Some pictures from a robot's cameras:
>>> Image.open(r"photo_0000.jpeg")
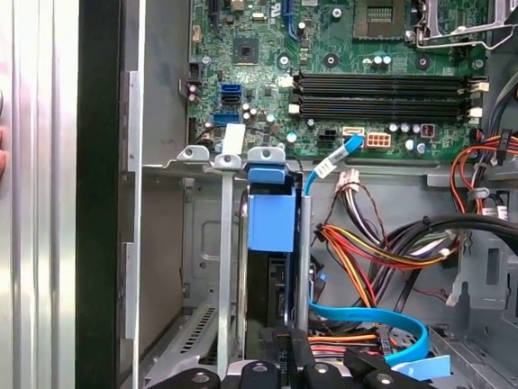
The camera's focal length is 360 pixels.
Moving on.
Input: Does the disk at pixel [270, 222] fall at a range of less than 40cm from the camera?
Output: yes
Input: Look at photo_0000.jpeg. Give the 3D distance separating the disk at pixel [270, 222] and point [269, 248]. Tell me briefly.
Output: Just about 1.3cm.
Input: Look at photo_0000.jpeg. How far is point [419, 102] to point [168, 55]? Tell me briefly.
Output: ~20.4cm
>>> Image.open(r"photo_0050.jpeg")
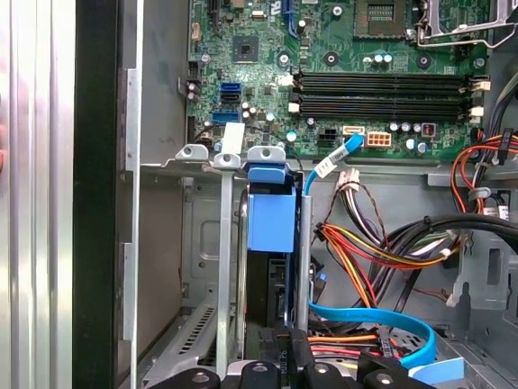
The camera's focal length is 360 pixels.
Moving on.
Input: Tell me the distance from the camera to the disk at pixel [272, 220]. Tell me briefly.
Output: Around 16.6cm.
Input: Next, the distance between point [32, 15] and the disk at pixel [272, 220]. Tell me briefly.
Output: It comes to 33.8cm.
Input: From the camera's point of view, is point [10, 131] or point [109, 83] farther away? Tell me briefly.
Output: Looks like point [10, 131].
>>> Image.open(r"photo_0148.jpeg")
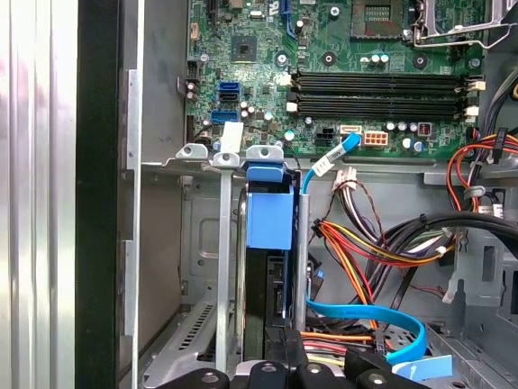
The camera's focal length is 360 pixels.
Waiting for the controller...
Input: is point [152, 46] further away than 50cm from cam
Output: no
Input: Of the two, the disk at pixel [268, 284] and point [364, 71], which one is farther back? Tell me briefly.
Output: Point [364, 71] is deeper.
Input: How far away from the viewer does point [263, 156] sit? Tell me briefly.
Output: About 16.8cm.
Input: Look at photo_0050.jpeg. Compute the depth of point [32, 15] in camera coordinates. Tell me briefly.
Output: It's roughly 34.3cm from the lens.
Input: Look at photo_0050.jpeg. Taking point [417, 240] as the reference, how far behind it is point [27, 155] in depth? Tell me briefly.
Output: Something like 8.1cm.
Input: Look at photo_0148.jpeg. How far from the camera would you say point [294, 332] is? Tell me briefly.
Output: Its depth is about 15.0cm.
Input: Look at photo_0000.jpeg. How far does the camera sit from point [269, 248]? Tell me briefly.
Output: Looks like 16.8cm.
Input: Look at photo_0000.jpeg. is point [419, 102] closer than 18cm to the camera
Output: no
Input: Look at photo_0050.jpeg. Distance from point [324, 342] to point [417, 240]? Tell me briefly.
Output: Around 13.5cm, point to point.
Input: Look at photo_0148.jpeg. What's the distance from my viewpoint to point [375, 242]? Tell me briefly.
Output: Point [375, 242] sits about 27.8cm away.
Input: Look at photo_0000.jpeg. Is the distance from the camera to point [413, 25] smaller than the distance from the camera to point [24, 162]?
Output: yes
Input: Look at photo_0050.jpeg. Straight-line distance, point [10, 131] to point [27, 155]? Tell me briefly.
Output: Around 2.9cm.
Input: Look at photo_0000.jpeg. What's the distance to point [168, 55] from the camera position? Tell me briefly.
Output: Somewhere near 26.8cm.
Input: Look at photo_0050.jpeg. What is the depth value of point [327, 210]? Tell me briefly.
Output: The depth is 31.6cm.
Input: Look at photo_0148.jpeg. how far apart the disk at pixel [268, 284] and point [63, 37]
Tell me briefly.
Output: ~32.3cm
